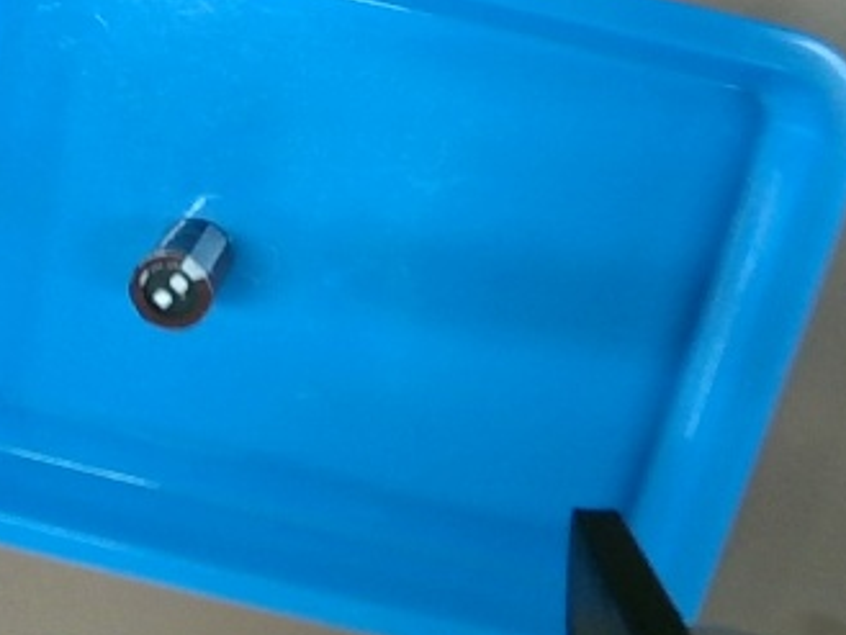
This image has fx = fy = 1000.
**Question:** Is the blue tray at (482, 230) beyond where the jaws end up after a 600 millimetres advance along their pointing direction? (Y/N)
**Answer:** N

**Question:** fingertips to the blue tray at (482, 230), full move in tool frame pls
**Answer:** 66 millimetres right / 27 millimetres up / 222 millimetres forward

